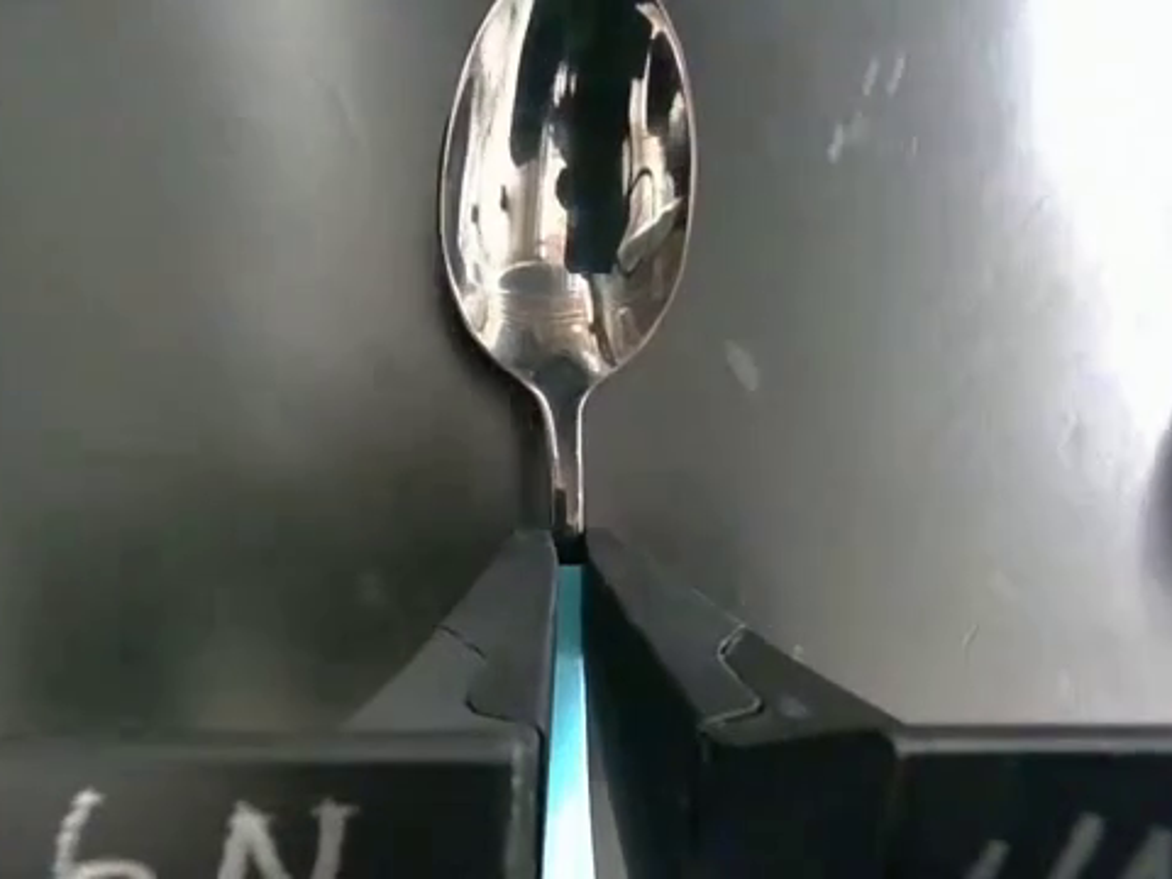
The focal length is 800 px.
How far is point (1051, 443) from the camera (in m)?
0.137
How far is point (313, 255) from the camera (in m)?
0.119
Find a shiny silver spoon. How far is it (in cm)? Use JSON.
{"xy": [567, 174], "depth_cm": 11.4}
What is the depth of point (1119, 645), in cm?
13.6
